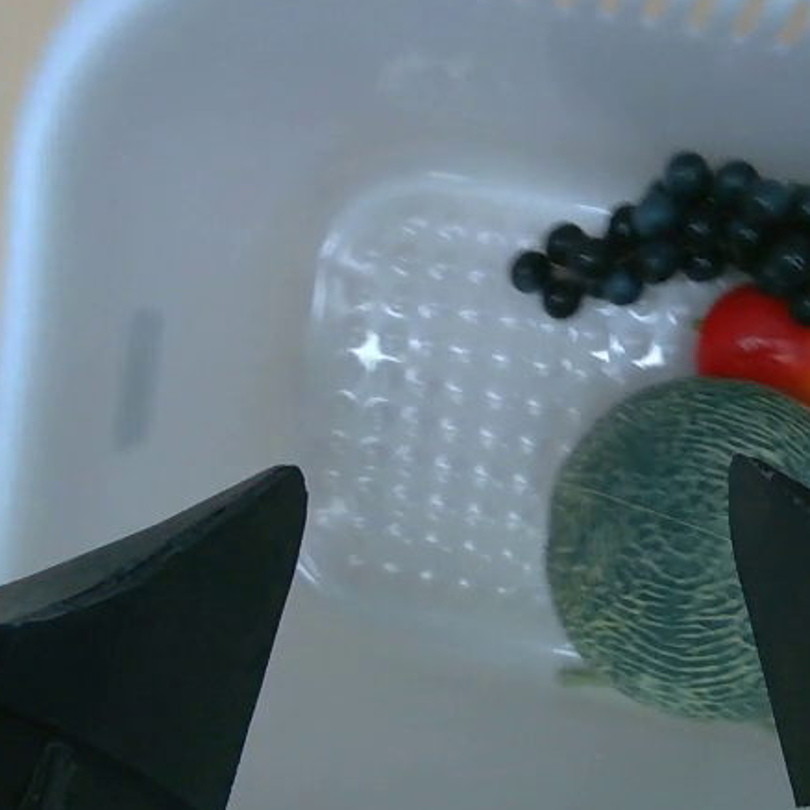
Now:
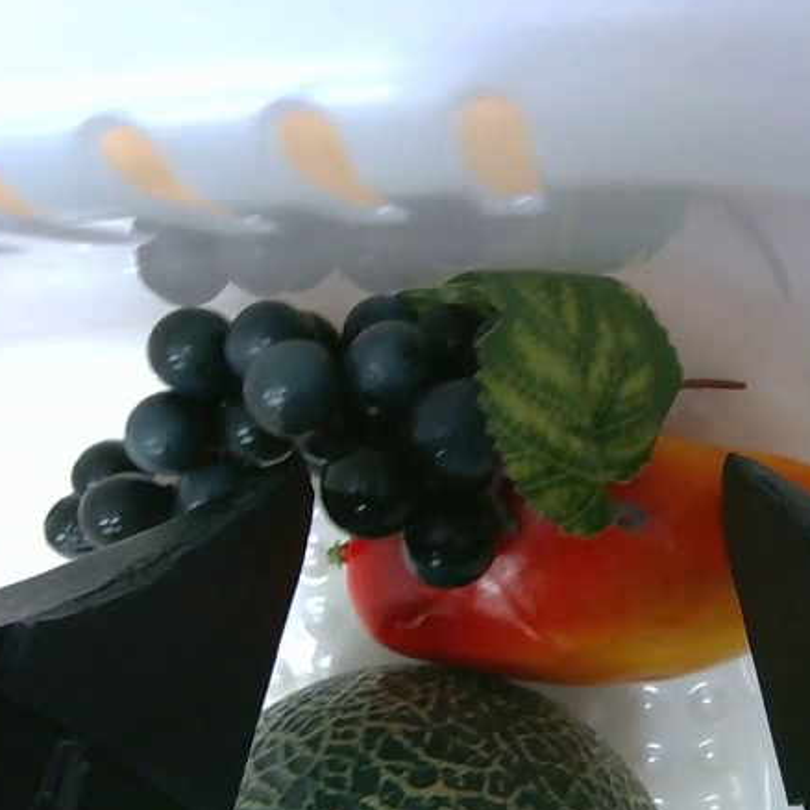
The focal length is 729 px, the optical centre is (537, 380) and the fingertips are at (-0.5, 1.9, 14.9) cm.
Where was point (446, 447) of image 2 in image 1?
out of view
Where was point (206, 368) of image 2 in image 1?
[699, 183]
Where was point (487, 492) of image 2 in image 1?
out of view
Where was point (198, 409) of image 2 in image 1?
[681, 206]
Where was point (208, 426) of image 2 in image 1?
[683, 215]
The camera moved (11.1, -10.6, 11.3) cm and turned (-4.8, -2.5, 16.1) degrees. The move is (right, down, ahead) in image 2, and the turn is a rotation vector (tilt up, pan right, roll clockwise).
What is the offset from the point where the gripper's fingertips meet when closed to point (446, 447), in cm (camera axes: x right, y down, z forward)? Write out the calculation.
Same point in image 1: out of view, so can't triangulate
Estimated depth ≈ 12.5 cm
Right of the camera = (x − centre x) × depth / focal length = (446 − 537) × 12.5 / 729 = -1.6 cm
Down from the camera = (y − centre y) × depth / focal length = (447 − 380) × 12.5 / 729 = 1.1 cm
From the fingertips = (right, down, depth) − fingertips = (-1.6, 1.1, 12.5) − (-0.5, 1.9, 14.9) = (-1.1, -0.8, -2.4) cm
Between the fingers? no
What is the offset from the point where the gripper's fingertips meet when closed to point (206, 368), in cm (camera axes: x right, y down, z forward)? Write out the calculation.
Same point in image 1: (699, 183)
Lens distortion: small
With the camera's turn undone = (699, 183) rotated by (4.8, 2.5, -16.1) degrees = (665, 71)
Parallax in x = 665 − 206 = 459 px
Pixels from centre = 665 − 537 = 128 px
Depth = (focal length × move right − pixels from centre × move ahead) / parallax = (729 × 11.1 − 128 × 11.3) / 459 = (8091.9 − 1446.4) / 459 = 6645.5 / 459 = 14.5 cm
Right of the camera = (x − centre x) × depth / focal length = (206 − 537) × 14.5 / 729 = -6.6 cm
Down from the camera = (y − centre y) × depth / focal length = (368 − 380) × 14.5 / 729 = -0.2 cm
From the fingertips = (right, down, depth) − fingertips = (-6.6, -0.2, 14.5) − (-0.5, 1.9, 14.9) = (-6.1, -2.1, -0.4) cm
Between the fingers? no
